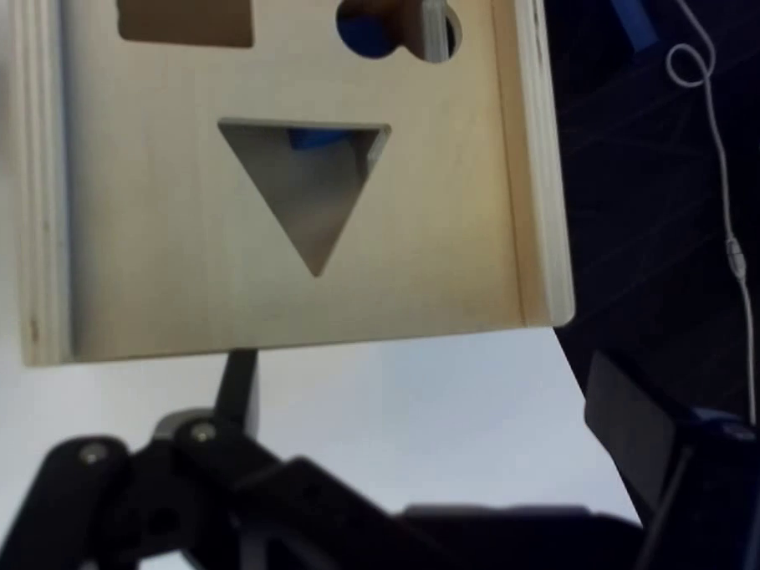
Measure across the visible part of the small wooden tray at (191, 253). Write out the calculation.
True size ≈ 14.2 cm
Edge pixels: (20, 183), (556, 143)
Size in the image = √((556 - 20)² + (183 - 143)²) = 537 px
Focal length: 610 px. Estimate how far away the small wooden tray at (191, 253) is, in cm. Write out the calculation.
Distance from the camera = focal length · true size / size in the image = 610 · 14.2 / 537 = 16.1 cm
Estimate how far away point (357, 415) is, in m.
0.289
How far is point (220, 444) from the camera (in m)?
0.111
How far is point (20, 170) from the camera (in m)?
0.138
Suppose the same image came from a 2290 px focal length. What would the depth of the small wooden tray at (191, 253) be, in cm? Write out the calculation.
Distance from the camera = focal length · true size / size in the image = 2290 · 14.2 / 537 = 60.6 cm
